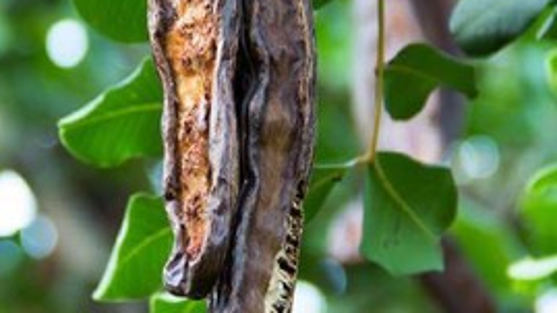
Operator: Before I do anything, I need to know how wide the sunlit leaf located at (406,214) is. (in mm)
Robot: 24mm
